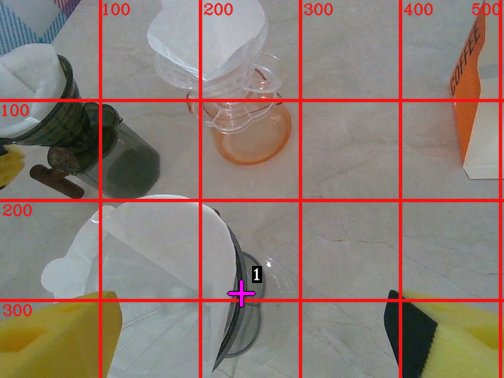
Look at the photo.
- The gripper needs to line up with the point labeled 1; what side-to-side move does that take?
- left by 5 mm
